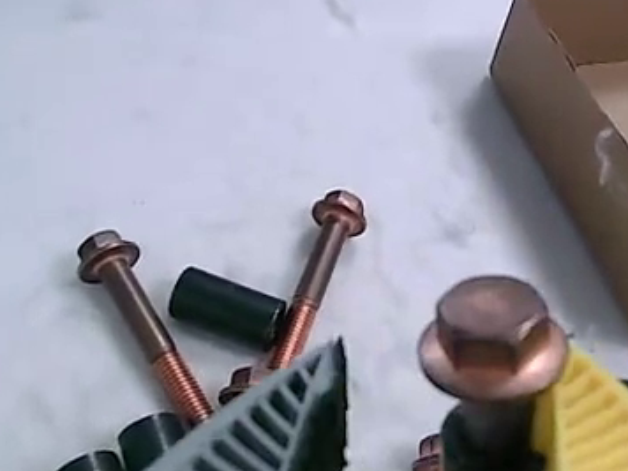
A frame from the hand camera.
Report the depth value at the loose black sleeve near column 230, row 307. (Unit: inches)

10.2 inches.

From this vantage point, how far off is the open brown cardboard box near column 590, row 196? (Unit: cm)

29.2 centimetres.

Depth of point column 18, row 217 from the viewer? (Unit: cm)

28.9 centimetres.

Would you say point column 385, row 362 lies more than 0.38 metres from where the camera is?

No.

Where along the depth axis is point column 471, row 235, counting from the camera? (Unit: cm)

30.1 centimetres.

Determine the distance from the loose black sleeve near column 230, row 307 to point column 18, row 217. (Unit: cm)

8.5 centimetres.

